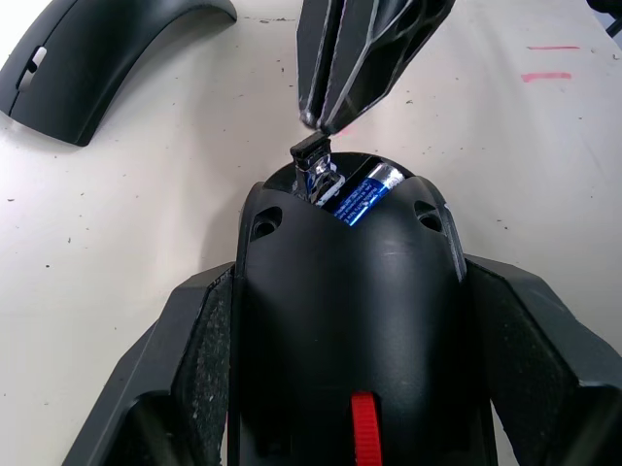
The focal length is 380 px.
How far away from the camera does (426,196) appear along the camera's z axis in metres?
0.10

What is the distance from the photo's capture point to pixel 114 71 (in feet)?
0.47

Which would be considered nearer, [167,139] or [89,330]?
[89,330]

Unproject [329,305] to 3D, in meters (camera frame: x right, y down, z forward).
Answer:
(0.004, 0.015, 0.080)

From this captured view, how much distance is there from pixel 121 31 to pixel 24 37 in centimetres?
4.0

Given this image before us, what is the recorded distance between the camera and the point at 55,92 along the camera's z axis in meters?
0.14

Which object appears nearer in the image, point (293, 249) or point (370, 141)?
point (293, 249)

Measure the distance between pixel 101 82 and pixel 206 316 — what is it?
11.8 centimetres

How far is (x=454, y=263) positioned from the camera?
8.9 centimetres

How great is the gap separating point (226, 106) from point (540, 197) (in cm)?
12.0

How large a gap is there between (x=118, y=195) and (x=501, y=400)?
12.8 cm

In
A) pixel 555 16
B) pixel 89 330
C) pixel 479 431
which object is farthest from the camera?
pixel 555 16

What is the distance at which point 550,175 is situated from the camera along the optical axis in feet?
0.43

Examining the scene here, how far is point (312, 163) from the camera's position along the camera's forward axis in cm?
9.3

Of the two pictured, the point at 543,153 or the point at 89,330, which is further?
the point at 543,153

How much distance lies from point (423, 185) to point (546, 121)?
0.08 meters

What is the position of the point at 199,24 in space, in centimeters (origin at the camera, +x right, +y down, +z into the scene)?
(-5.3, -10.0, 17.9)

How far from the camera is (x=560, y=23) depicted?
17.7cm

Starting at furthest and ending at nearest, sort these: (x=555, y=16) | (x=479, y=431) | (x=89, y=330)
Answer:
(x=555, y=16) → (x=89, y=330) → (x=479, y=431)

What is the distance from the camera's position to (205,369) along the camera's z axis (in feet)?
0.21

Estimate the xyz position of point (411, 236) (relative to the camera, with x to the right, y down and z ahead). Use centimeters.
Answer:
(2.3, 0.0, 8.8)

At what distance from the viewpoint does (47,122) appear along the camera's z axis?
0.14 metres
